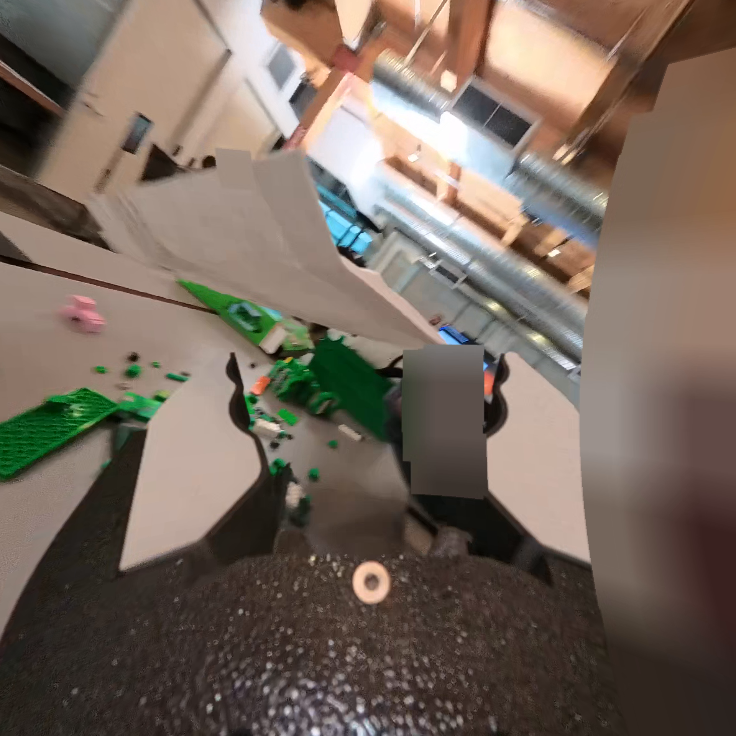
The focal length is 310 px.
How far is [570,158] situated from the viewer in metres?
2.657

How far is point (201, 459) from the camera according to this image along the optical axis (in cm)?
7.5

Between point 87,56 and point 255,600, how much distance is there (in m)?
4.633

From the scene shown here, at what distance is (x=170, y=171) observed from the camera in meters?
2.855

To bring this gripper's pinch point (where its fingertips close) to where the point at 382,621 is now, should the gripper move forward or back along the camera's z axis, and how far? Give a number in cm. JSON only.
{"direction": "back", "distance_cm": 9.8}

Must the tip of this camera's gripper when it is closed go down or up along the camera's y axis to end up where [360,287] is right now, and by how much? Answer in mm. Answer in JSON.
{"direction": "up", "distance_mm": 21}

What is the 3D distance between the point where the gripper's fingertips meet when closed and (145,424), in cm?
26.5

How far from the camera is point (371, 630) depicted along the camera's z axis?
4.5 cm

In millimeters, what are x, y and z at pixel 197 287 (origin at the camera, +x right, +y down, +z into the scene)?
(-403, -191, 733)

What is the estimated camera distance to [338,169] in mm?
4724

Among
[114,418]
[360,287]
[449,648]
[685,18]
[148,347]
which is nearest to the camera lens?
[449,648]

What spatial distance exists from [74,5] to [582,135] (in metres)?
4.224

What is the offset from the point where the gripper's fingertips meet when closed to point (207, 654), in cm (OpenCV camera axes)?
(-2.2, 4.8, -10.2)

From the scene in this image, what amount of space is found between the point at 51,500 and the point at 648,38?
3.011m

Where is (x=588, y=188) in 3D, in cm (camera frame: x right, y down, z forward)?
(170.6, -139.4, 239.1)

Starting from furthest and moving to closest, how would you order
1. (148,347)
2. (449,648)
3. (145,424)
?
(148,347) → (145,424) → (449,648)

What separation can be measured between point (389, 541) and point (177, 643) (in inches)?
16.01

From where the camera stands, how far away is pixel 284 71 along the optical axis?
4200 mm

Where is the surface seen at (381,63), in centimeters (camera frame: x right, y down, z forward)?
(12.0, -261.2, 264.5)

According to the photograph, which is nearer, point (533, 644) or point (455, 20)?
point (533, 644)

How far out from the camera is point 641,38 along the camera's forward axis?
1736 millimetres

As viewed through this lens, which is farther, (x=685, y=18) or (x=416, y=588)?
(x=685, y=18)

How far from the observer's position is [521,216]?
410.2cm

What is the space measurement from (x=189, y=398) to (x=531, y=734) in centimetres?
10.0

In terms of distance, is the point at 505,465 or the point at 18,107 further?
the point at 18,107

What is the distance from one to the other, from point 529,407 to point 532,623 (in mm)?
58

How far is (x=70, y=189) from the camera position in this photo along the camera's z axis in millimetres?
3223
